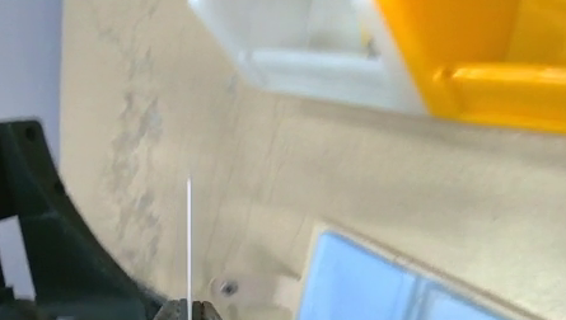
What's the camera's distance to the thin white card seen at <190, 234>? Roughly 426 mm.
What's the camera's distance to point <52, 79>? Roughly 675 mm.
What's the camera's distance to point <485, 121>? Roughly 220 mm.
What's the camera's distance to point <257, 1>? Roughly 303 mm.
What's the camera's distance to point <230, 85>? Roughly 390 mm.
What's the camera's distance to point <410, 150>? Roughly 284 mm.
